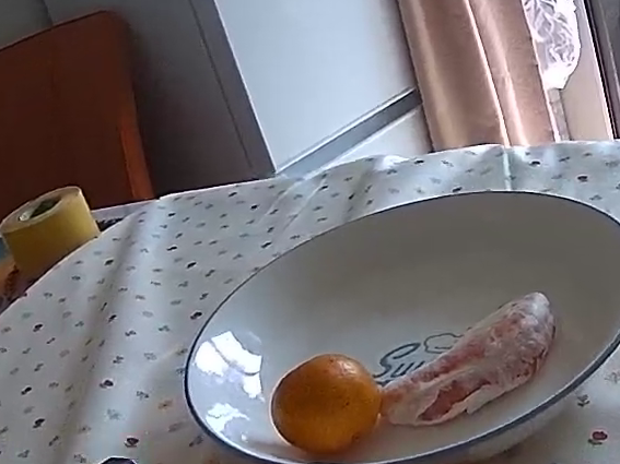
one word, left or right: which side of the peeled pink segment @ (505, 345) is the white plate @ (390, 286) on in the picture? left
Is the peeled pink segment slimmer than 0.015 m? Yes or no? no
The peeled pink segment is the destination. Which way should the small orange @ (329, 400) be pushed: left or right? right
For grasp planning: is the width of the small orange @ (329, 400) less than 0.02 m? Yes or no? no
